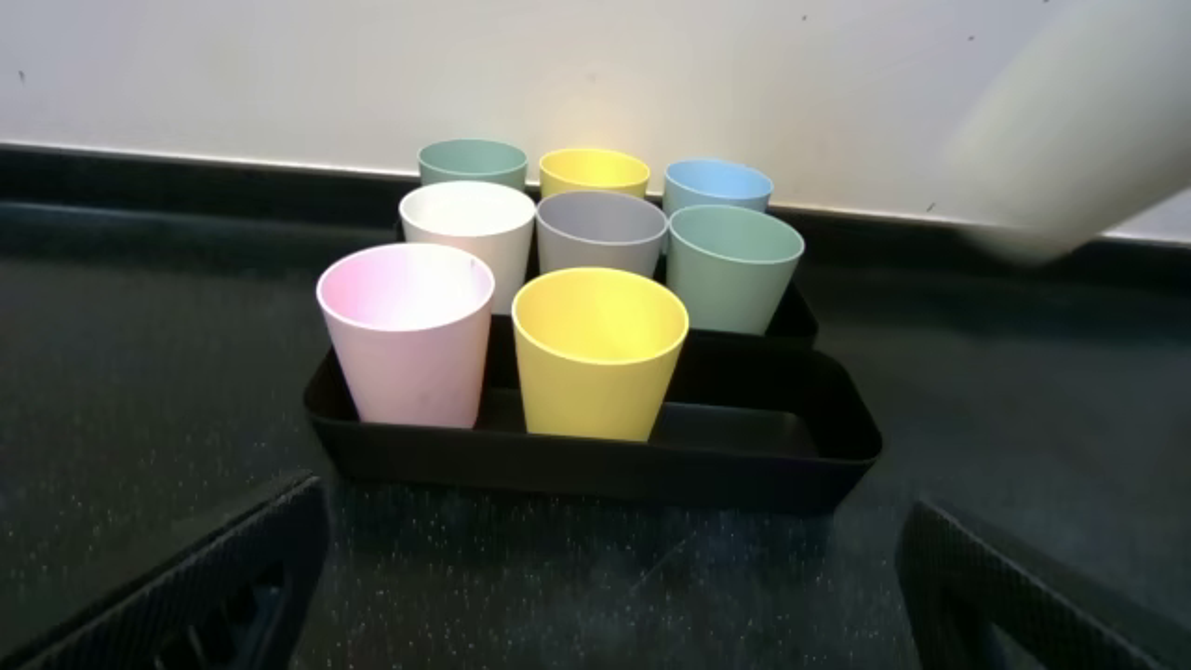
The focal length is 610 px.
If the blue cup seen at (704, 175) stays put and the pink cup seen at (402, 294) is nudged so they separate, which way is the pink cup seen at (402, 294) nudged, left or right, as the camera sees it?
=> Left.
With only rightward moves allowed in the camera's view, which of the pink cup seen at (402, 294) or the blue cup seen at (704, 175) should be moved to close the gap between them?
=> The pink cup.
